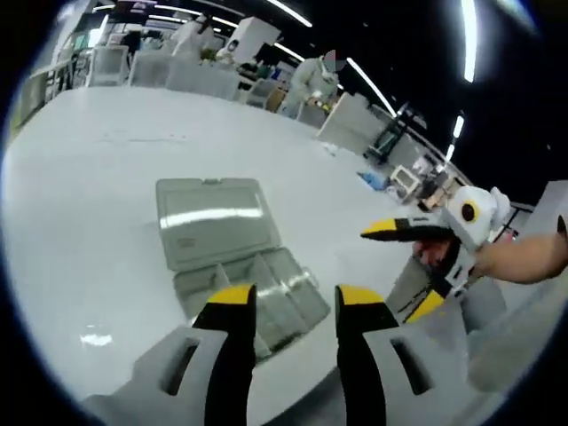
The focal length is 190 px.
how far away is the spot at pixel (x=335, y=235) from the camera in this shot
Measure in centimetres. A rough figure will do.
The depth is 44 cm.
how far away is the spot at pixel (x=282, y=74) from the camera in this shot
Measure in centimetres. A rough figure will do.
The depth is 373 cm.
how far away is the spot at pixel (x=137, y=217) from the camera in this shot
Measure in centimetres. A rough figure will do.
The depth is 22 cm.
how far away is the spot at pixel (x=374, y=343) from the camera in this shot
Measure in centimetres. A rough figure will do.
The depth is 5 cm.
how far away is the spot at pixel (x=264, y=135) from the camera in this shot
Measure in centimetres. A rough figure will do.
The depth is 75 cm.
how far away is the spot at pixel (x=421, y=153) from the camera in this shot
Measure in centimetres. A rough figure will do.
The depth is 407 cm.
